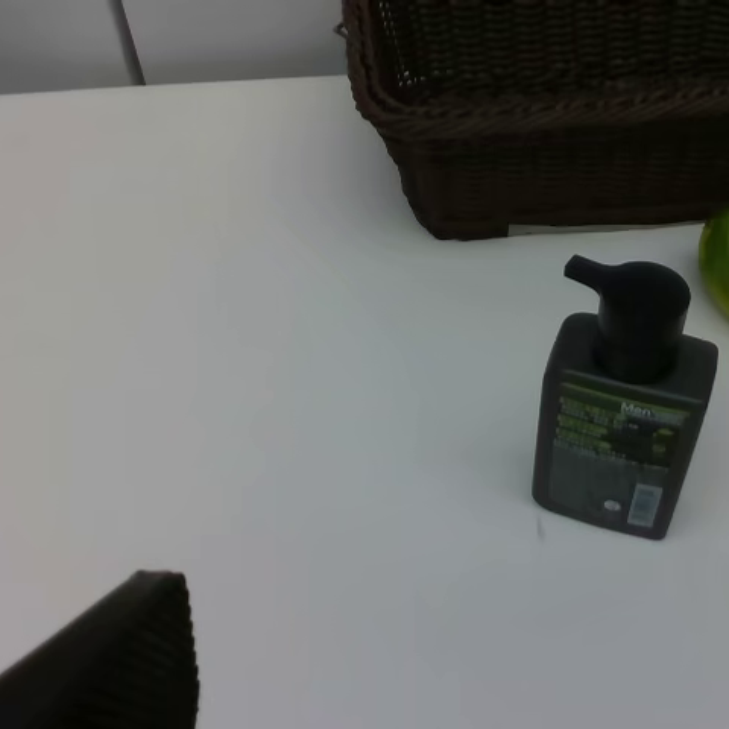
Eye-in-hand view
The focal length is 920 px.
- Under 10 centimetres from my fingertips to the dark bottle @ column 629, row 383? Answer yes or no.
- no
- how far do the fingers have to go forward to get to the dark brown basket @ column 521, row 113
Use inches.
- approx. 14.5 inches
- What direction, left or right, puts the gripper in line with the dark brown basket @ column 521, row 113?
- right
